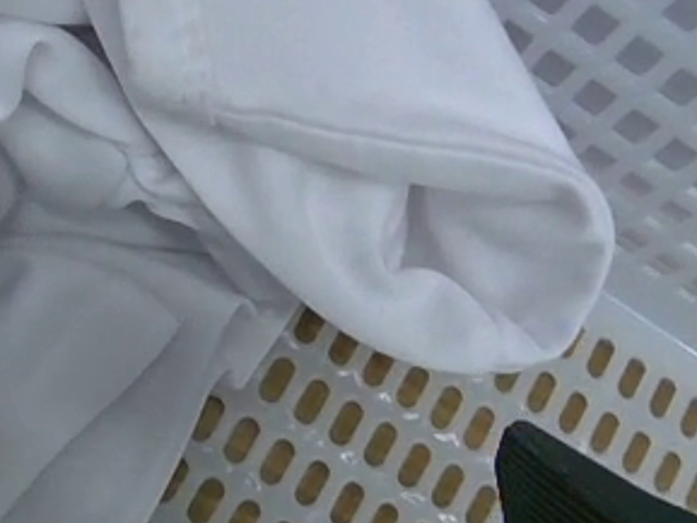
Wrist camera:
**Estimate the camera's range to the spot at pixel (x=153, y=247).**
~19.1 cm

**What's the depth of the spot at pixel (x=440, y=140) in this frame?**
~16.7 cm

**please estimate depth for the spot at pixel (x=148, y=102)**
~15.1 cm

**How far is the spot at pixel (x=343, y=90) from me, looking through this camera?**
~15.8 cm

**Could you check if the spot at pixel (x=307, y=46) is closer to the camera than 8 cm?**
no

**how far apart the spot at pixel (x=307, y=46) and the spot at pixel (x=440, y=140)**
~2.9 cm

